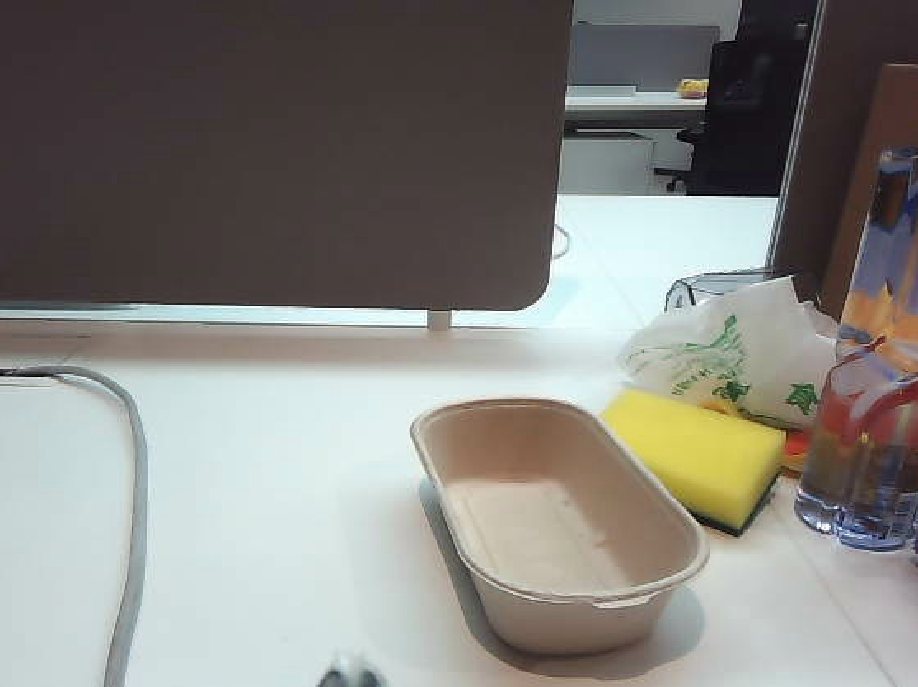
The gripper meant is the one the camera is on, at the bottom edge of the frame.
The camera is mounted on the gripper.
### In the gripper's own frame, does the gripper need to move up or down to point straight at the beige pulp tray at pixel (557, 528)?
Go down.

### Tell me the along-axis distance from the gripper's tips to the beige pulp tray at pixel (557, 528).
Roughly 24.9 cm ahead of the tips.

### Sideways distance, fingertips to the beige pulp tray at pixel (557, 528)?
Probably 8.1 cm to the right.

